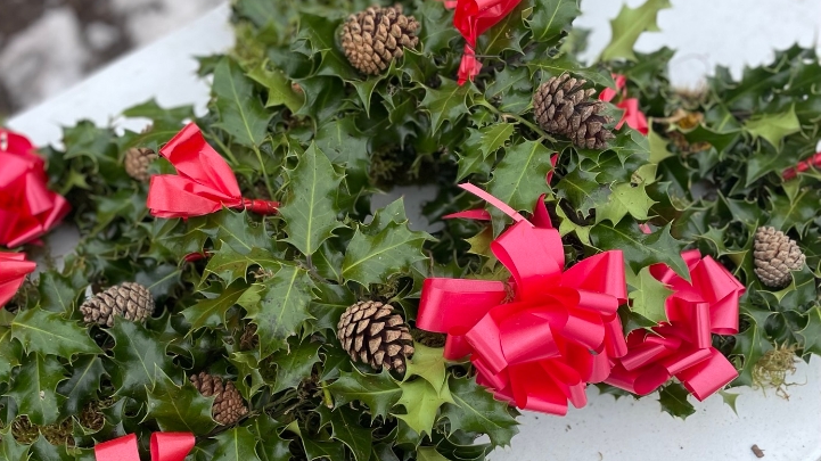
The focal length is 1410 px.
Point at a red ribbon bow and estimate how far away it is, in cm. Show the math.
Location: (533, 317)
Edges: (426, 280), (621, 355)
Size in pixels = sqrt((621 - 426)**2 + (355 - 280)**2) = 209 px
True size ~ 12.0 cm
Depth = focal length * true size / size in pixels = 1410 * 12.0 / 209 = 81.0 cm
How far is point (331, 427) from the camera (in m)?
0.85
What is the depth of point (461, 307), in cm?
82.3
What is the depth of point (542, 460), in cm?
95.3
